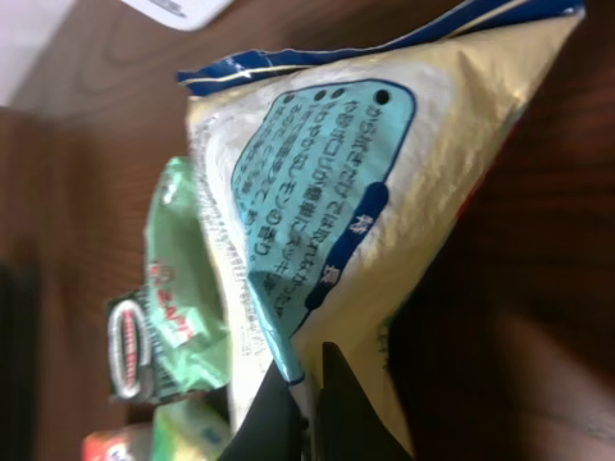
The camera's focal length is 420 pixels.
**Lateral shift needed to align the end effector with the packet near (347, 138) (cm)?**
Right by 1.2 centimetres

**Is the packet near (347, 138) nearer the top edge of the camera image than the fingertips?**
Yes

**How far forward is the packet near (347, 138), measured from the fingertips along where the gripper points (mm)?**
Approx. 28 millimetres

